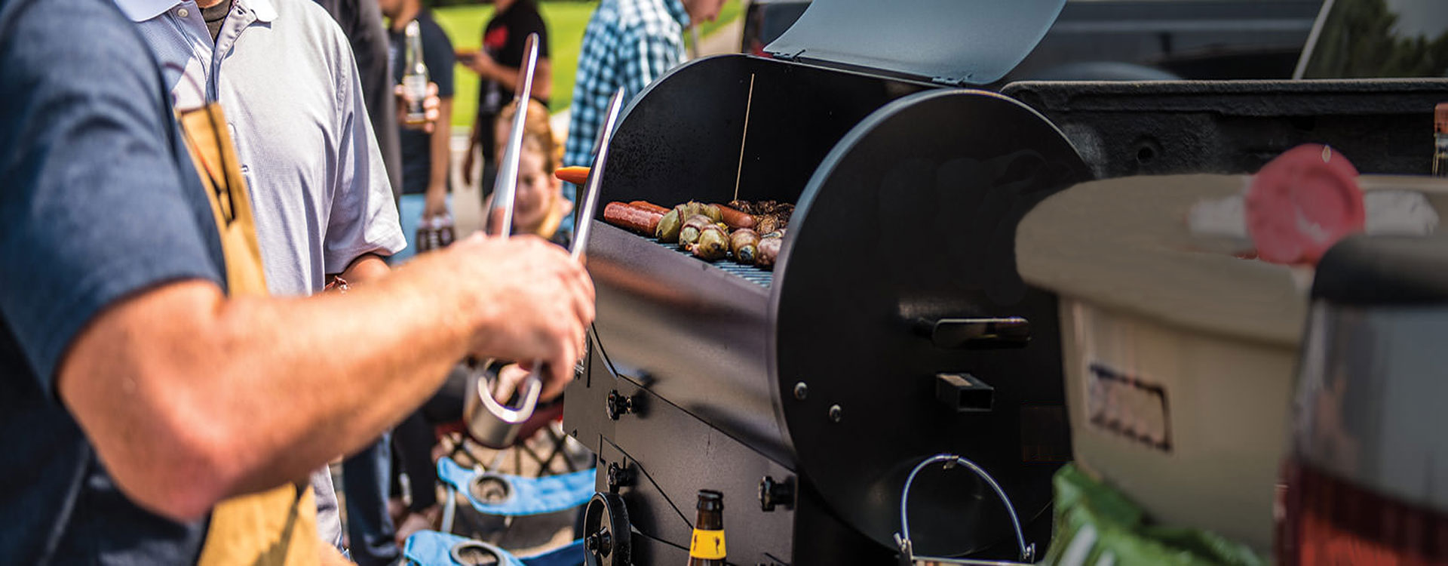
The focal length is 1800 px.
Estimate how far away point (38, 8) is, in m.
1.288
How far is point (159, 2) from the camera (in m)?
1.994
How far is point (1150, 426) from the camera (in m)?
1.398
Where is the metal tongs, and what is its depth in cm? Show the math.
Position in the image: (501, 222)
Endpoints: (492, 444), (536, 34)
Span in pixels = sqrt((536 - 492)**2 + (444 - 34)**2) = 412 px
Actual span ~ 36.0 cm
Distance from the camera = focal length * actual span / span in pixels = 1800 * 36.0 / 412 = 157.3 cm
